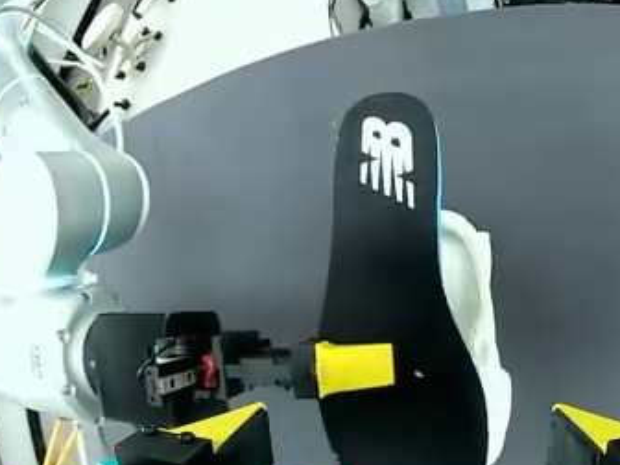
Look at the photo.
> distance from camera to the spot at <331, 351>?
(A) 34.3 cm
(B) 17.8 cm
(B)
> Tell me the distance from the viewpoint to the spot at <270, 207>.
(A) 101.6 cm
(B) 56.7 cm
(B)
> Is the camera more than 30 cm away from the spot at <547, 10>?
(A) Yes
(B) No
(A)
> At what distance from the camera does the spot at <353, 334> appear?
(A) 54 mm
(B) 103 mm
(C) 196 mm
(C)
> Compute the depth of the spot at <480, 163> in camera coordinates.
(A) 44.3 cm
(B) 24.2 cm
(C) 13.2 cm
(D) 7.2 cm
(A)
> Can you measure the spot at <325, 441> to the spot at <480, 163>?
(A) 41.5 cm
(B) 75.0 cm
(A)
